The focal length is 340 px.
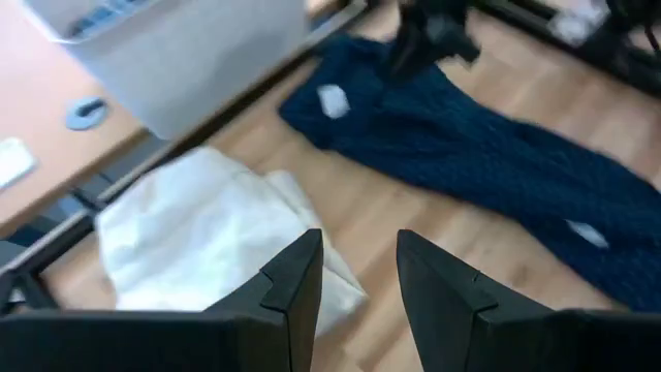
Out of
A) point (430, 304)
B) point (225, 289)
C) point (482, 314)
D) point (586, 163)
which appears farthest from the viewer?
point (586, 163)

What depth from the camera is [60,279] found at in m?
0.453

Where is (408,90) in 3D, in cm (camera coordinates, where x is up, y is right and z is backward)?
(16.0, 12.3, -54.4)

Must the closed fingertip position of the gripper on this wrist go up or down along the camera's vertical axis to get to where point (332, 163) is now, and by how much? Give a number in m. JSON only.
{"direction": "up", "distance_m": 0.058}

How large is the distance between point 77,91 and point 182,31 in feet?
1.077

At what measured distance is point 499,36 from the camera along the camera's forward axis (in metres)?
0.616

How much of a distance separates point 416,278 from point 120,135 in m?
0.613

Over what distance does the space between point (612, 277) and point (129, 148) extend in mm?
732

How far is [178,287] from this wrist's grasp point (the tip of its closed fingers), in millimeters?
340

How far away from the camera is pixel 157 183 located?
1.495 ft

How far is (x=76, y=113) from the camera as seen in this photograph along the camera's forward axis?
1.903ft

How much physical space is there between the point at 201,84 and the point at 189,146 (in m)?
0.101

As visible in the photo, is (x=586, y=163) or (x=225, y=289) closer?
(x=225, y=289)

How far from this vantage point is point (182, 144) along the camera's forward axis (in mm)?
534

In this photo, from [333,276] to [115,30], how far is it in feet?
1.232

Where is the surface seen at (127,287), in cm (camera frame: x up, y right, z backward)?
(-11.7, -24.3, -39.3)

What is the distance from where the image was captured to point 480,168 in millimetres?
469

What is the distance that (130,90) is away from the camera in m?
0.427

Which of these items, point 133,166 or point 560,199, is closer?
point 560,199

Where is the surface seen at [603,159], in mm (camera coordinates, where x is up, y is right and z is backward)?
(41, 381, -465)

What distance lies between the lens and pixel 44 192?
517 mm

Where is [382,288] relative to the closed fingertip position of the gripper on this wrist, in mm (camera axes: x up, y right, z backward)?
(-110, 54, -323)

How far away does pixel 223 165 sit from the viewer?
44.5 cm

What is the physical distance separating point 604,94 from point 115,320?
721 mm

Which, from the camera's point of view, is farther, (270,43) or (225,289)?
(270,43)

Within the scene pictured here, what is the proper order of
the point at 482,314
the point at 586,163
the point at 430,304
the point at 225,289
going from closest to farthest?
the point at 482,314 → the point at 430,304 → the point at 225,289 → the point at 586,163

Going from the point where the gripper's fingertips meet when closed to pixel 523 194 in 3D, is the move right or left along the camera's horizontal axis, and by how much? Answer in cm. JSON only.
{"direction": "right", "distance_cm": 24.5}
